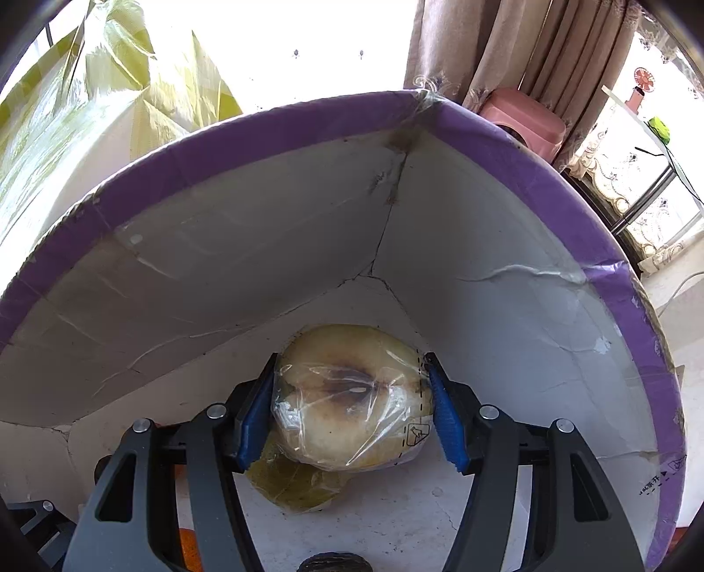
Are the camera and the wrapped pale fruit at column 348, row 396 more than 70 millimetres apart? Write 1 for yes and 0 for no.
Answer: 1
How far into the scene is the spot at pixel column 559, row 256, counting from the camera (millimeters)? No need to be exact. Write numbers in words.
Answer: sixty-three millimetres
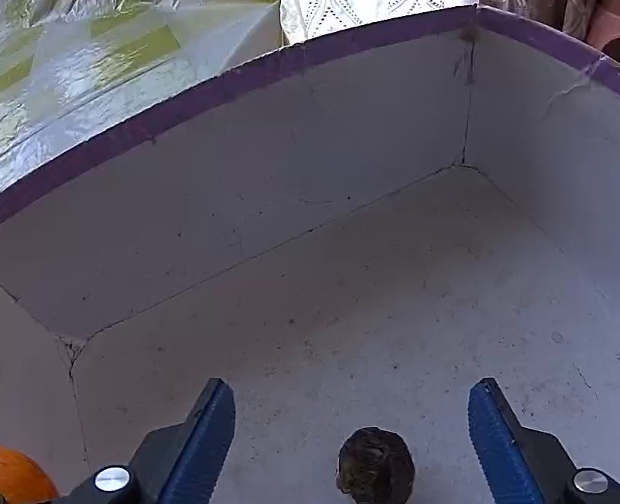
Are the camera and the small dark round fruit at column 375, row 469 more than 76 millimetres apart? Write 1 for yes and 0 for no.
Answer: 1
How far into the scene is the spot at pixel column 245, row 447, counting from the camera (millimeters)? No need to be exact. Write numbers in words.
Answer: two hundred nine millimetres
